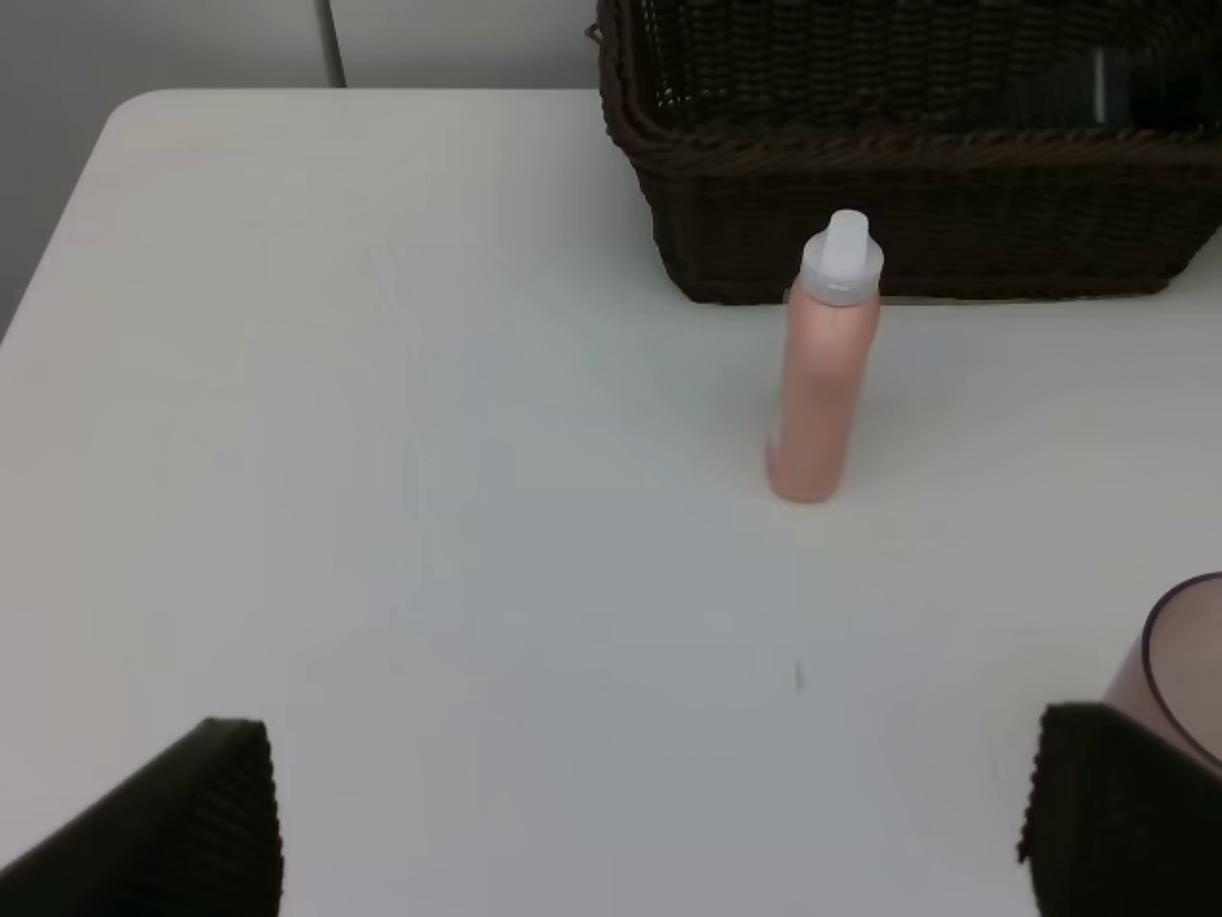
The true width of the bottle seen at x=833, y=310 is 28 millimetres.
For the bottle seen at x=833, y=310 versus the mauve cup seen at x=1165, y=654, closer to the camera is the mauve cup.
